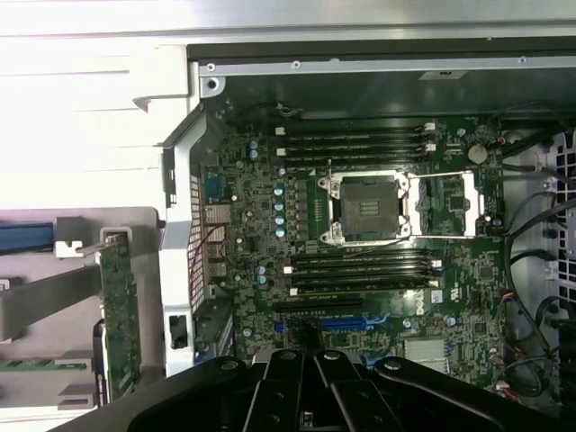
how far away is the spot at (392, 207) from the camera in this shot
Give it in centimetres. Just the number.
35.8
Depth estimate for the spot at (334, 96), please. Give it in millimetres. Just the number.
281
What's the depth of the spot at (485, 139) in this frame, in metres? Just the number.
0.363
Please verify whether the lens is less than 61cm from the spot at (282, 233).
yes
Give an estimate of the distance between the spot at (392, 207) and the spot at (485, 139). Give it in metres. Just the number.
0.120
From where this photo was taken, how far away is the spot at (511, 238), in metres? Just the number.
0.349
